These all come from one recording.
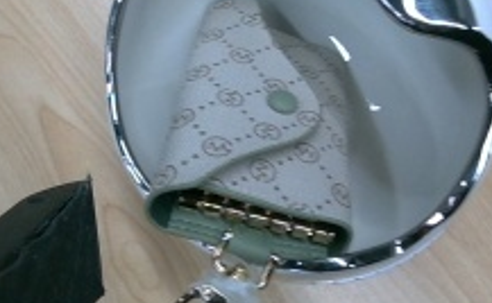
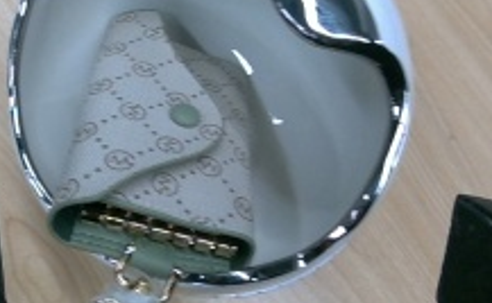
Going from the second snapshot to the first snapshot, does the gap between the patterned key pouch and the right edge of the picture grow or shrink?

Shrink.

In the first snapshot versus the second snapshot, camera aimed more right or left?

Left.

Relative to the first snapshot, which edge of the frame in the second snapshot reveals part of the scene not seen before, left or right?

Right.

